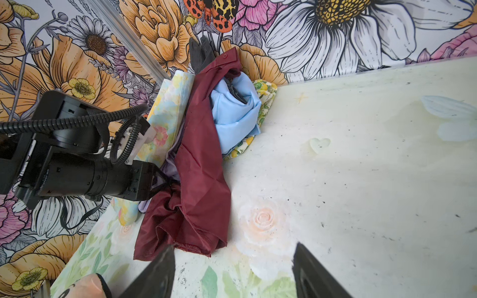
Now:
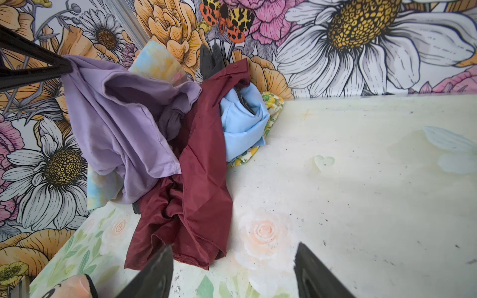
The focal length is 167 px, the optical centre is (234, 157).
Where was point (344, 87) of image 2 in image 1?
[338, 65]
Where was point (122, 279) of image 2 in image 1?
[132, 276]
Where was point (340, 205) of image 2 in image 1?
[337, 186]
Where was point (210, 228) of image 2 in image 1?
[210, 220]
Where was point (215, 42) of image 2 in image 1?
[202, 34]
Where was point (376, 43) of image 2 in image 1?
[366, 14]
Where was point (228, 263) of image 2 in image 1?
[230, 252]
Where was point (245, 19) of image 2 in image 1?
[230, 6]
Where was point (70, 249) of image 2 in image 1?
[83, 252]
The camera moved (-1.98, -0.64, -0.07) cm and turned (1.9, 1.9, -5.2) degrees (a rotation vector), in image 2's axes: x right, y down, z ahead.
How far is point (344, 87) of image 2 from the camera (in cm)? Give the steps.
In image 1: (338, 65)
Lens distortion: small, but non-square pixels can throw off triangulation
Estimated depth ≈ 38.9 cm
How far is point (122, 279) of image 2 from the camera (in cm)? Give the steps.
In image 1: (132, 276)
Lens distortion: small, but non-square pixels can throw off triangulation
Estimated depth ≈ 33.7 cm
